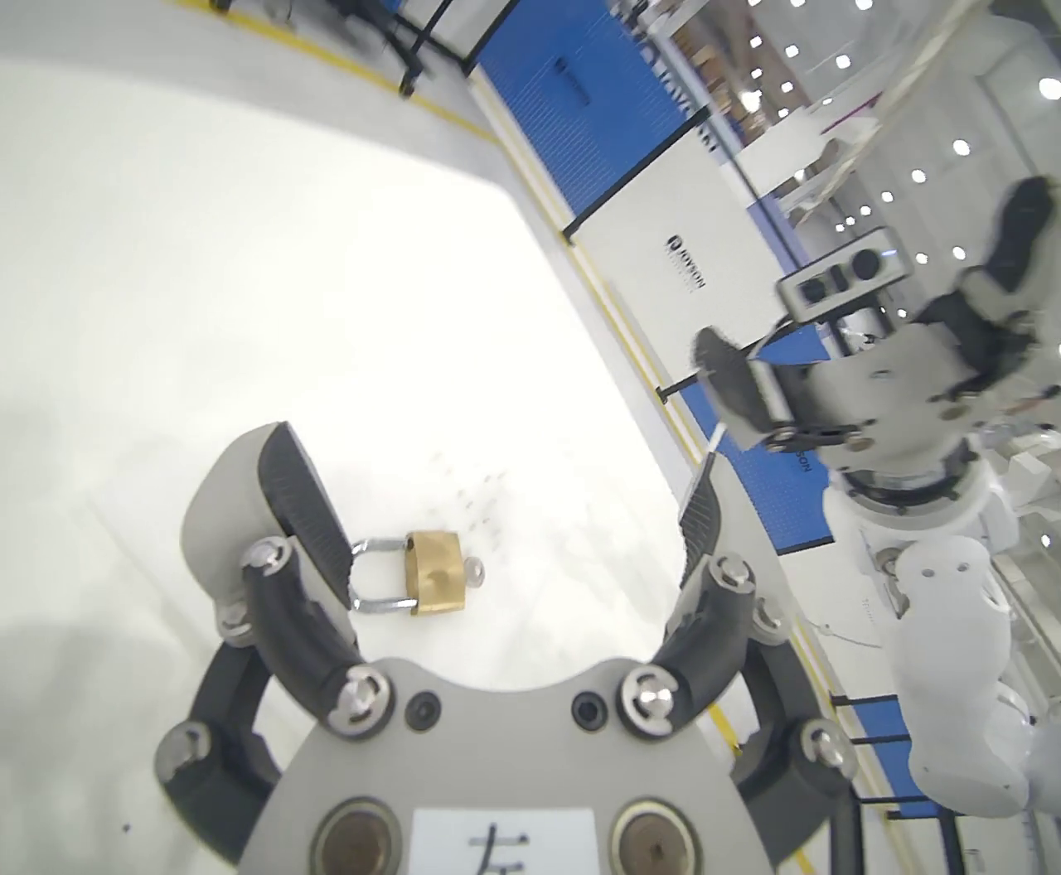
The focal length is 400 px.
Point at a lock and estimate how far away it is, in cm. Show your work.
Location: (434, 571)
Edge pixels: (415, 531), (418, 615)
Size in pixels = √((418 - 415)² + (615 - 531)²) = 84 px
Real size ≈ 4.4 cm
Depth = focal length · real size / size in pixels = 400 · 4.4 / 84 = 21.0 cm
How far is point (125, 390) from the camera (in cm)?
15.5
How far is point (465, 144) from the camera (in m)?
2.303
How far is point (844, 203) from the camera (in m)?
3.769
